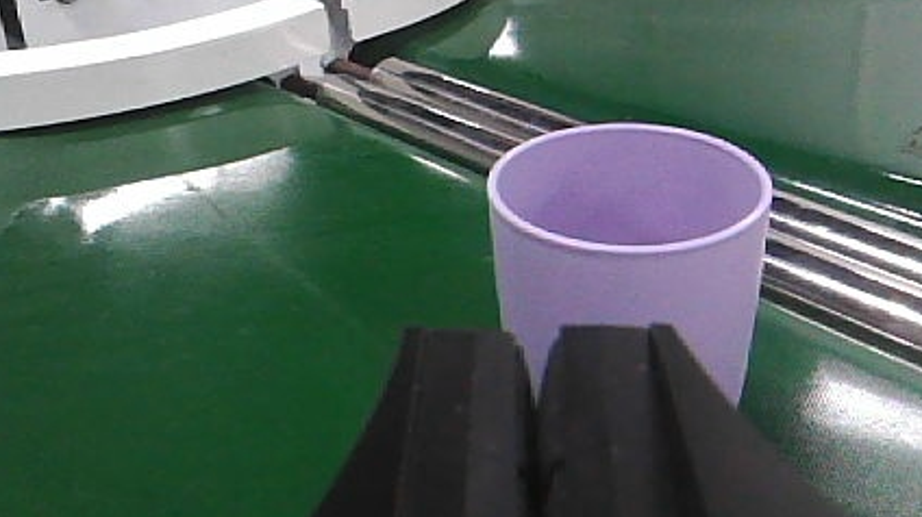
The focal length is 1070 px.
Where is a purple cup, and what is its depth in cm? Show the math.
Pixel: (629, 253)
Endpoints: (495, 249), (762, 270)
Size in pixels = √((762 − 495)² + (270 − 249)²) = 268 px
Real size ≈ 7.0 cm
Depth = focal length × real size ÷ size in pixels = 1070 × 7.0 ÷ 268 = 27.9 cm
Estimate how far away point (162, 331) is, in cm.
41.1
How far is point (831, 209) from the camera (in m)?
0.48
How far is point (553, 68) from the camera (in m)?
0.65
